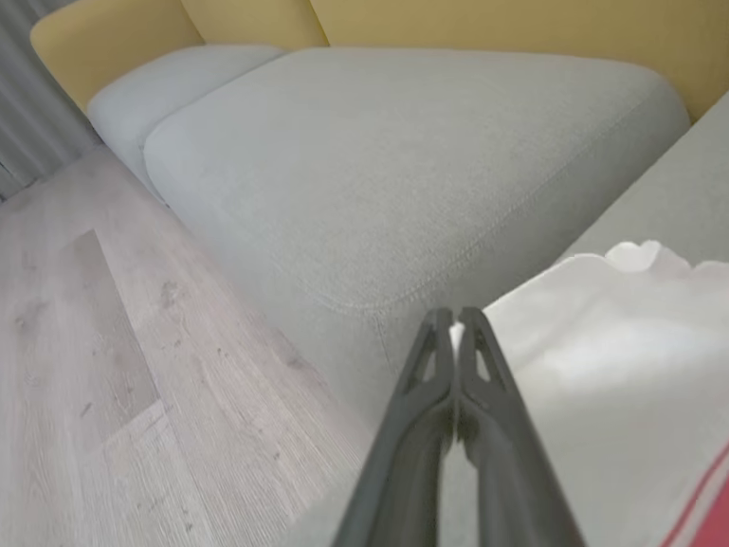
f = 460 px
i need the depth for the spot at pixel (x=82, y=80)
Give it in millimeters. 2181 millimeters.
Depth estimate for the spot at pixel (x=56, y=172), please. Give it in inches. 113.4 inches.
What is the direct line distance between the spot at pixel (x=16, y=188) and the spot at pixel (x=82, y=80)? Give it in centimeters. 107.0 centimeters.
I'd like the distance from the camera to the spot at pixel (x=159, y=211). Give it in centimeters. 178.6 centimeters.
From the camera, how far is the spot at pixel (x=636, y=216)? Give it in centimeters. 33.9 centimeters.
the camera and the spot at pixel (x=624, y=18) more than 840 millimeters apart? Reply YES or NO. NO.
